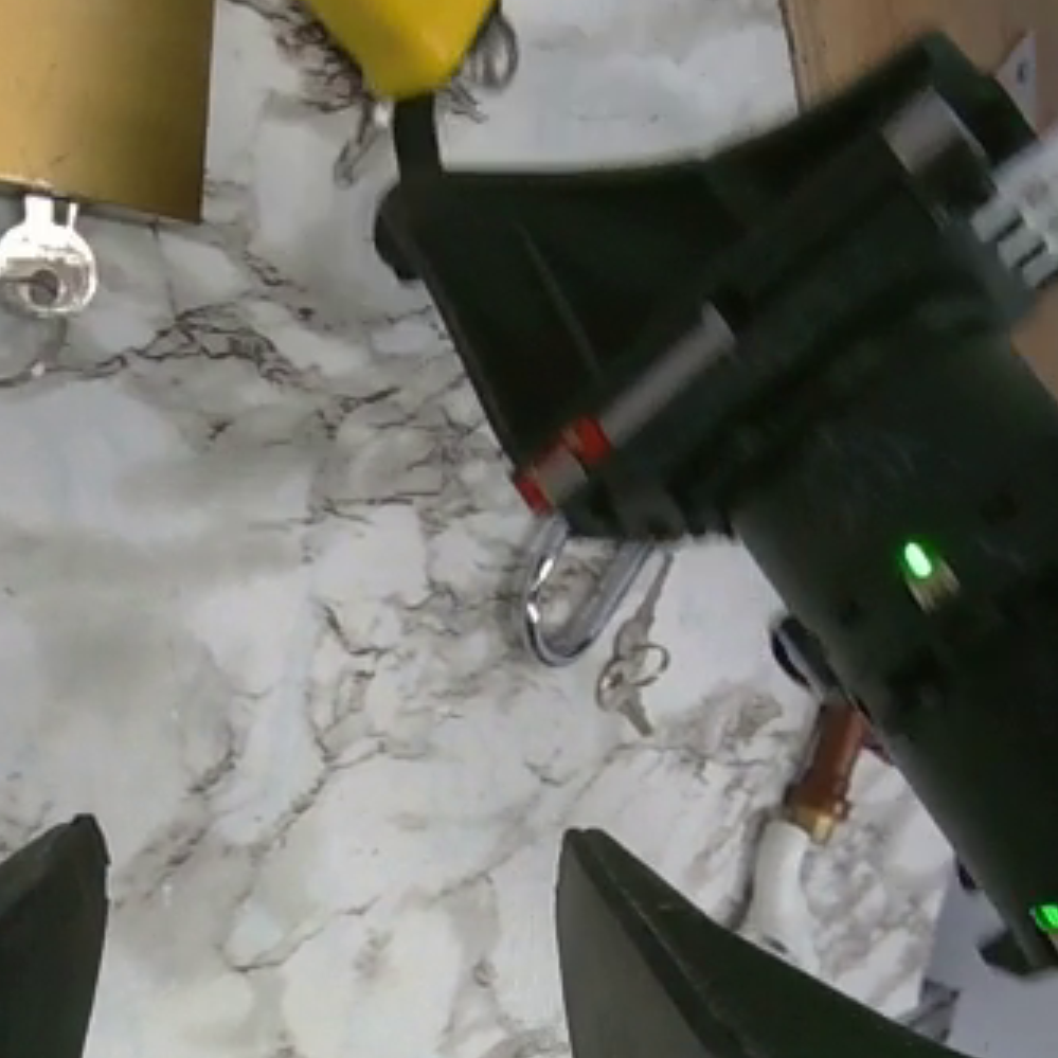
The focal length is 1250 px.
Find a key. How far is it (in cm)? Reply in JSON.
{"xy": [46, 271], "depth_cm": 23.5}
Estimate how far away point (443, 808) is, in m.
0.383
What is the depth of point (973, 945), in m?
0.811
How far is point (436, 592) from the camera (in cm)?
35.5
